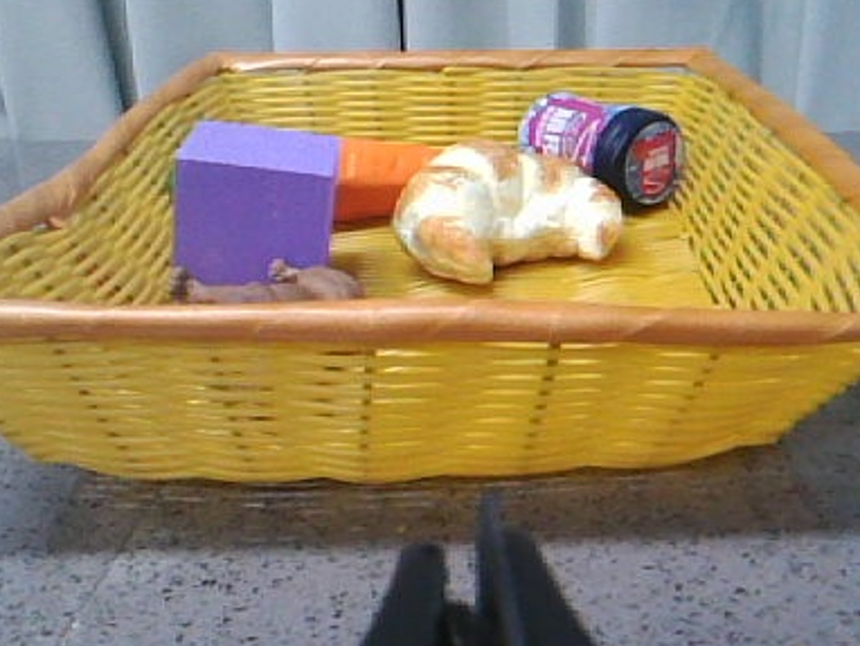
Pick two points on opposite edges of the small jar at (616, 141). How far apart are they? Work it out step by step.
Physical size ≈ 8.1 cm
Edge pixels: (541, 100), (679, 176)
Apparent size = √((679 - 541)² + (176 - 100)²) = 158 px
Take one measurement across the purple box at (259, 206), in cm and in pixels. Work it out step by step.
Physical size ≈ 6.0 cm
Edge pixels: (173, 198), (333, 213)
Apparent size = √((333 - 173)² + (213 - 198)²) = 161 px
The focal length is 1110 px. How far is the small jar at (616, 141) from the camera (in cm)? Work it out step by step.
Depth = focal length · physical size / apparent size = 1110 · 8.1 / 158 = 56.9 cm
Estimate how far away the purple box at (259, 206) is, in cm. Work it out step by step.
Depth = focal length · physical size / apparent size = 1110 · 6.0 / 161 = 41.4 cm
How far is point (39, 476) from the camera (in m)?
0.343
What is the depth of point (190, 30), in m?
0.755
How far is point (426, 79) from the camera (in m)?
0.612
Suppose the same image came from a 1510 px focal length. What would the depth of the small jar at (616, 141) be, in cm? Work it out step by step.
Depth = focal length · physical size / apparent size = 1510 · 8.1 / 158 = 77.4 cm
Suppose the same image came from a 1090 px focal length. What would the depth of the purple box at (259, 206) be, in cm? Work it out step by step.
Depth = focal length · physical size / apparent size = 1090 · 6.0 / 161 = 40.6 cm
